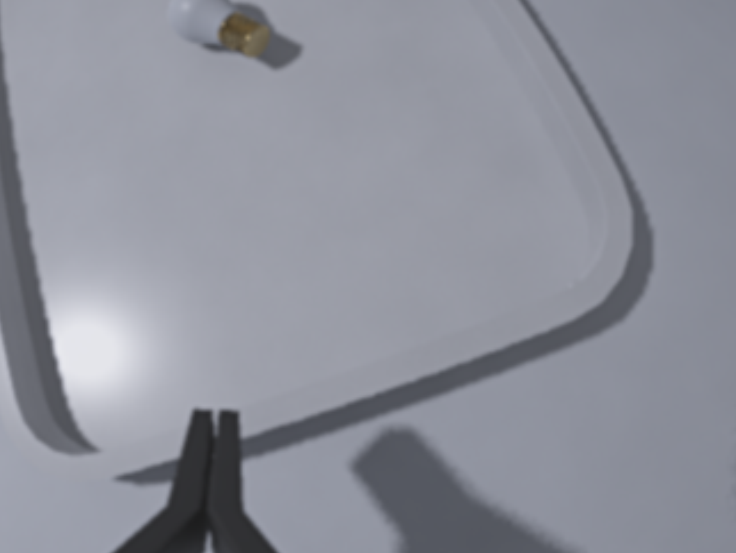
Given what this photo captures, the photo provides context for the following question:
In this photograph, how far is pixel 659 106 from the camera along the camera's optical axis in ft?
0.56

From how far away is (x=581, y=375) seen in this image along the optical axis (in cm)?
15.4

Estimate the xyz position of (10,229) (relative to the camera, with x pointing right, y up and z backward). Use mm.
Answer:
(-122, 19, -170)

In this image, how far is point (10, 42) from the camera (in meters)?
0.19

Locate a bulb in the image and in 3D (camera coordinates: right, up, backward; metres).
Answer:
(216, 19), at (-0.044, 0.081, -0.162)

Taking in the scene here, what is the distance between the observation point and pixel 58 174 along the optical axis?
0.17 metres

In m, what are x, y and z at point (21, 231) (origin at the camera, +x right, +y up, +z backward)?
(-0.117, 0.018, -0.169)

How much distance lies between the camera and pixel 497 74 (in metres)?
0.17

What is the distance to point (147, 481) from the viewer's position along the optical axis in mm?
153

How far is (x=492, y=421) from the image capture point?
0.15 m

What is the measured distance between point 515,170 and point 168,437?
12.3 cm

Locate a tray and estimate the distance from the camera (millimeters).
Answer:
(270, 167), 168 millimeters

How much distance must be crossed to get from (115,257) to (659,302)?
0.17m

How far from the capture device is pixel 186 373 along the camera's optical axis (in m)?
0.16
